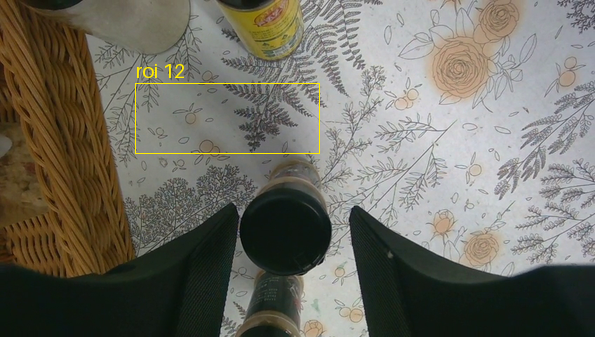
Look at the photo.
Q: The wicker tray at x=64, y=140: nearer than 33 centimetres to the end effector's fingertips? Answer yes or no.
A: yes
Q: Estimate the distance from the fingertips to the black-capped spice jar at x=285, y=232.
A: 2.0 centimetres
